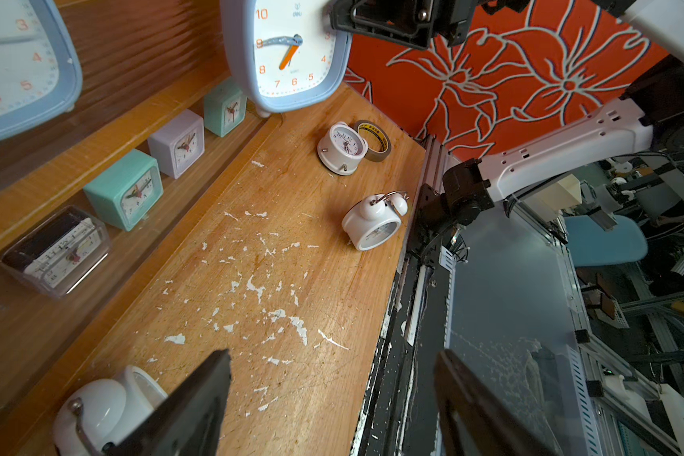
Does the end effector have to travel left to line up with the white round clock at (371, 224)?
No
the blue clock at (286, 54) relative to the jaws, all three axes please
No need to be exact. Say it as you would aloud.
Three centimetres left, then ten centimetres up, then eighteen centimetres forward
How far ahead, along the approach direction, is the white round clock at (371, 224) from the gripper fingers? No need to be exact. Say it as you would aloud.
Twenty-seven centimetres
